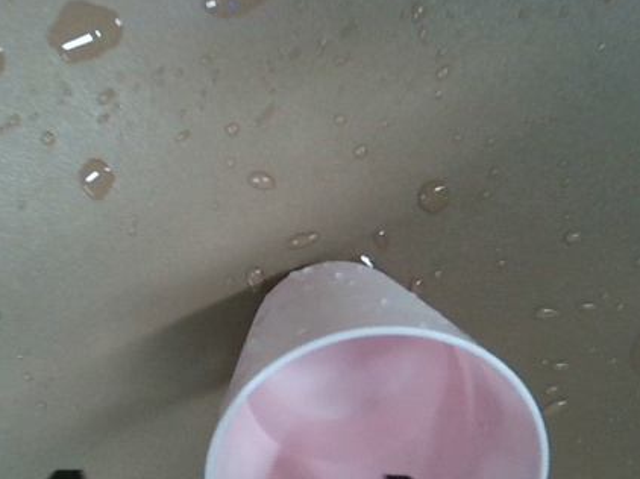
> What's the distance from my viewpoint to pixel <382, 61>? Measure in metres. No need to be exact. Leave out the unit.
0.19
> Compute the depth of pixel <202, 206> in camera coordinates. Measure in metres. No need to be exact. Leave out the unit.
0.19
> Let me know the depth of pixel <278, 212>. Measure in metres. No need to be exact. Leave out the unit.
0.20
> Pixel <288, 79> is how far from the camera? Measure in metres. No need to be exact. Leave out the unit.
0.19
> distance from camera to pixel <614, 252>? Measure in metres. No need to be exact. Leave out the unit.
0.21
